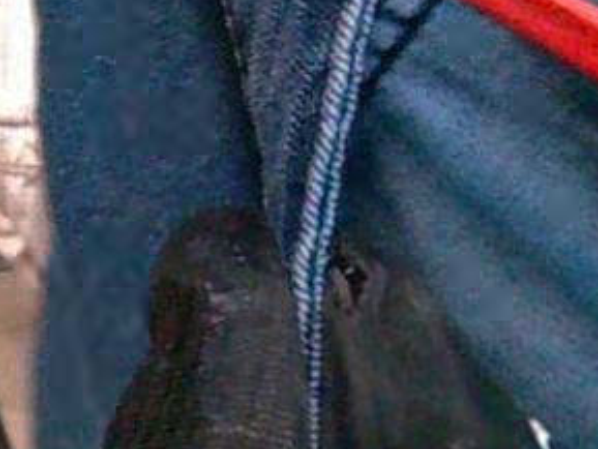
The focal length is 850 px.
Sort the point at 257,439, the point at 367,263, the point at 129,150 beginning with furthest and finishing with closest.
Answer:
the point at 129,150, the point at 367,263, the point at 257,439

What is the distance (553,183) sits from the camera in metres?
0.11

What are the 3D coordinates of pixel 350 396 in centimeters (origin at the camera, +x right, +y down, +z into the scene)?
(0.4, 1.4, 6.9)

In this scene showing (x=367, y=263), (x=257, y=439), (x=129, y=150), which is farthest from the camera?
(x=129, y=150)

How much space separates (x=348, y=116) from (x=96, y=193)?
0.06 metres

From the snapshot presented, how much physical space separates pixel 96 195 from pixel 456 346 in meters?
0.08

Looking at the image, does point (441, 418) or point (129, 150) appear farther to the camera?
point (129, 150)

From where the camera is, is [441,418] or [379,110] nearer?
[441,418]

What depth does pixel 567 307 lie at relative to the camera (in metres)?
0.11

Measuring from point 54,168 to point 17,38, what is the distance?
15.00 inches

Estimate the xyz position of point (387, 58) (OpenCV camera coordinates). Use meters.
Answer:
(0.011, -0.021, 0.110)

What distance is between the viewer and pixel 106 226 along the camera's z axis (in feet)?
0.43

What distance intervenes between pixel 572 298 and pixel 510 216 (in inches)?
0.54

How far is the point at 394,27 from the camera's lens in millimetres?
108

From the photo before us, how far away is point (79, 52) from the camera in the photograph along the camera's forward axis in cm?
13.6

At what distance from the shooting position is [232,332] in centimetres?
6.9

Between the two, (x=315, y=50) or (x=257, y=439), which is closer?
(x=257, y=439)

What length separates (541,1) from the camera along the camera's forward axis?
0.10 m

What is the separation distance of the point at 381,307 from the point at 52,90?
85 millimetres

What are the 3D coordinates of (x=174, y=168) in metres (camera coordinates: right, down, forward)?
(-0.018, -0.008, 0.123)

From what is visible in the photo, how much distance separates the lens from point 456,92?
0.11 meters

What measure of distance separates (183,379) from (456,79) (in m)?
0.06

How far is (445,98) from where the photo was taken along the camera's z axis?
10.9cm
